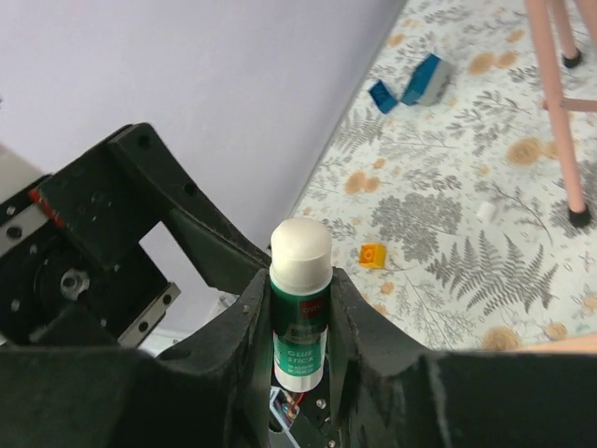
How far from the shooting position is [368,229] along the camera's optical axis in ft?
2.11

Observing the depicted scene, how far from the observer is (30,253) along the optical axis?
0.18 meters

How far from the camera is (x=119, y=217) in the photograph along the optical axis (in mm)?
202

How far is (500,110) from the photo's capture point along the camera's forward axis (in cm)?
54.5

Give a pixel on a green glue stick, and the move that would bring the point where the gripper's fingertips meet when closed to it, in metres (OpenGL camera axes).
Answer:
(302, 304), offset (0.000, -0.005, 0.024)

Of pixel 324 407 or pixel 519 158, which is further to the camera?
pixel 324 407

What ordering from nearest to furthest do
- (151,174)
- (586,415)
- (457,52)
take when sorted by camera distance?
(586,415) → (151,174) → (457,52)

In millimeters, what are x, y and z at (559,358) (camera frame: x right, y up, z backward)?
(21, -11, -32)

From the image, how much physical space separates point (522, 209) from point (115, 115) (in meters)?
0.63

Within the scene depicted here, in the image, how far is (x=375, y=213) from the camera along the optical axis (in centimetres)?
64.6

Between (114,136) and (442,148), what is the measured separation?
1.653 ft

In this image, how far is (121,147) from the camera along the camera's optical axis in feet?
0.63

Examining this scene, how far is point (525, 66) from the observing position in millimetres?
541

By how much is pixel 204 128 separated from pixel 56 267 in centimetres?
60.7

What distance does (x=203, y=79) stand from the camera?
0.73m

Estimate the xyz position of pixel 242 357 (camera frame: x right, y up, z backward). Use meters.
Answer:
(-0.011, -0.026, -0.078)

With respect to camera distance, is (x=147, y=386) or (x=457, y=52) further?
(x=457, y=52)

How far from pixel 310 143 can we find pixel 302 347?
2.568 ft
